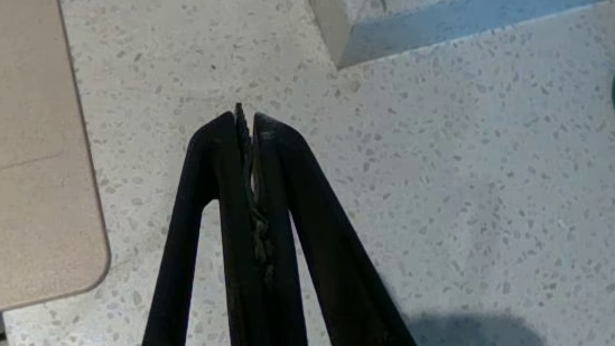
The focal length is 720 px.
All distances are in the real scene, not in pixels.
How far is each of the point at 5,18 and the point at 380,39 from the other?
177 millimetres

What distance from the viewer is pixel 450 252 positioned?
1.044 feet

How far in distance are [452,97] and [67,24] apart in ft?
0.60

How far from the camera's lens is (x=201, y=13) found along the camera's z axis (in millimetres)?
338

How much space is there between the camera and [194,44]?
332mm

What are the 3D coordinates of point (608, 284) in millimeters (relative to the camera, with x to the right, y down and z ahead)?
(123, 47, 325)

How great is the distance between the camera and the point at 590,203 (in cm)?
33.5

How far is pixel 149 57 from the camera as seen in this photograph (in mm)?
327

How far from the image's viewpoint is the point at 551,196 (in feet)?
1.09

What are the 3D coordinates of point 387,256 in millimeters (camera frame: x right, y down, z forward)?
(31, 35, 312)

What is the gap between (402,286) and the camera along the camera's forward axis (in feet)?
1.01

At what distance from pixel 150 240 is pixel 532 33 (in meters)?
0.20

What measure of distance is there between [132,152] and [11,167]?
55 millimetres

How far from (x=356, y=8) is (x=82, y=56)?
128 mm

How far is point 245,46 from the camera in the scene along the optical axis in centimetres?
33.6

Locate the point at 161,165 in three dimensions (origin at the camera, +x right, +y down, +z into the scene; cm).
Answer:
(-6.6, -0.4, 31.2)

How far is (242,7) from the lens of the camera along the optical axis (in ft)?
1.12

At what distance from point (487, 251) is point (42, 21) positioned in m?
0.23
